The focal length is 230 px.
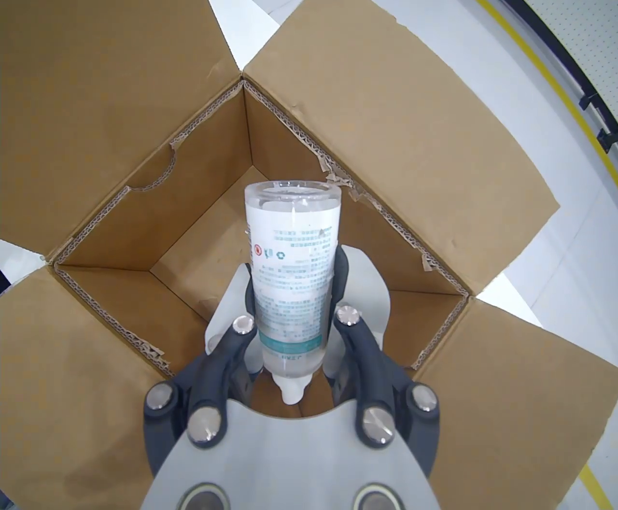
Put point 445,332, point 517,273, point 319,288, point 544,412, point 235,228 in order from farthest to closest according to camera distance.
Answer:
point 517,273 > point 235,228 > point 445,332 > point 544,412 > point 319,288

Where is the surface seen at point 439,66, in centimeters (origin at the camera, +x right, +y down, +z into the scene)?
(12.2, -17.0, 19.6)

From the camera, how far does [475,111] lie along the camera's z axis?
199mm

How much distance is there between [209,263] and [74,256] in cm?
16.2

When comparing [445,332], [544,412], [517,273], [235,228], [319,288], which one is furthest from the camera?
[517,273]

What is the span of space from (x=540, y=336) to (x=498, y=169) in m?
0.151

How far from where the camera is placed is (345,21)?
0.197 meters

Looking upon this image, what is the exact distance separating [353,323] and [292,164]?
228 millimetres

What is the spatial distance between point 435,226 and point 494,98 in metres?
1.647

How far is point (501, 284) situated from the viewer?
1.387ft

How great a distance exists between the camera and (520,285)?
3.828 feet

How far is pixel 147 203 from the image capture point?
0.221 metres

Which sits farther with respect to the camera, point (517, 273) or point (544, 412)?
point (517, 273)

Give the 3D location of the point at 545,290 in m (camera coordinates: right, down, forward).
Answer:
(1.320, 0.191, 1.195)

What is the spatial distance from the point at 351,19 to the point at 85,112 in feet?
0.753

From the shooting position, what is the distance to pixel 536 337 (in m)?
0.187

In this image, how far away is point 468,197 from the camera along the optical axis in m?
0.210

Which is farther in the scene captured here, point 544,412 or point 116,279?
point 116,279

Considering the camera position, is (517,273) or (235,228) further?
(517,273)

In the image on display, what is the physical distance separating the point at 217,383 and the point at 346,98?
0.234 meters

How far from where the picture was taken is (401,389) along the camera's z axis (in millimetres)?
73

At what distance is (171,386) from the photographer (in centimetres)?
7.1

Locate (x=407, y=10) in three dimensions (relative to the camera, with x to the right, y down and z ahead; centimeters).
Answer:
(59.2, -139.2, 119.4)
